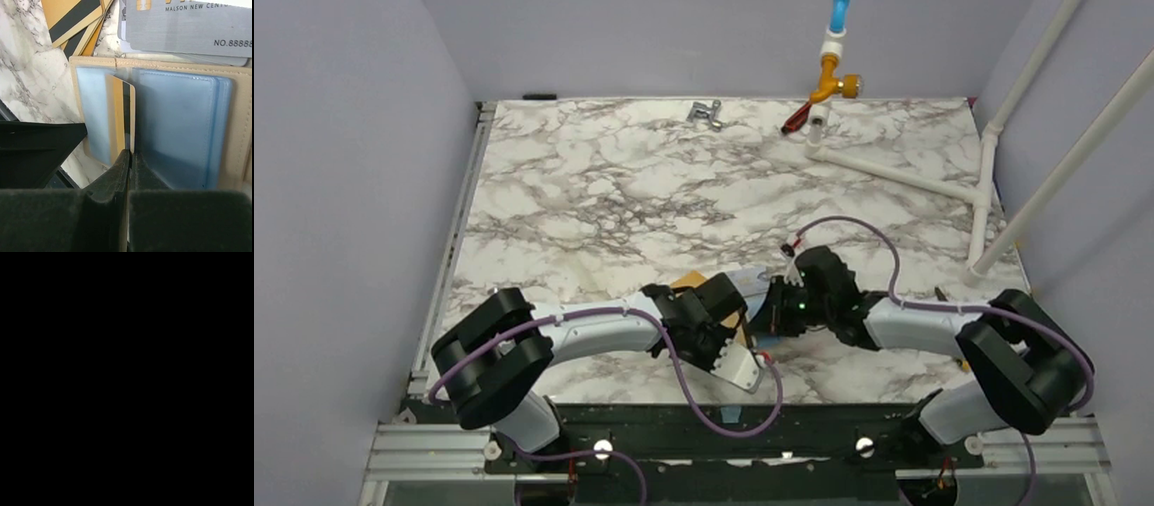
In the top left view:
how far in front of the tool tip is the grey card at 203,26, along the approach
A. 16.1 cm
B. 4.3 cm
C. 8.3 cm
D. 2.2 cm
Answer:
D.
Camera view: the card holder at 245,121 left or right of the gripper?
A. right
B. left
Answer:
A.
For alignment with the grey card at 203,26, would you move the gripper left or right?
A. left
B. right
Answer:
B.
